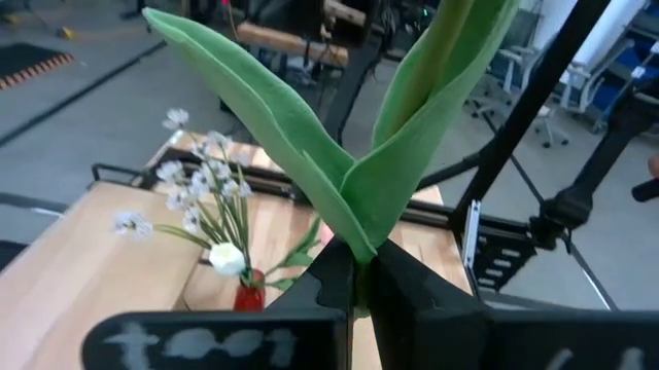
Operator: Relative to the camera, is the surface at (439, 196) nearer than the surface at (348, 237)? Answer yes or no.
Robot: No
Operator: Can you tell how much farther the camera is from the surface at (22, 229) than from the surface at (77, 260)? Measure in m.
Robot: 1.087m
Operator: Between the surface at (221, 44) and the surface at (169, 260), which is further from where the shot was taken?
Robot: The surface at (169, 260)
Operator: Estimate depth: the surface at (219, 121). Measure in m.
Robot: 2.554m
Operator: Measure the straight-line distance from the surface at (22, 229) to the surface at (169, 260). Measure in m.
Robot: 1.595m
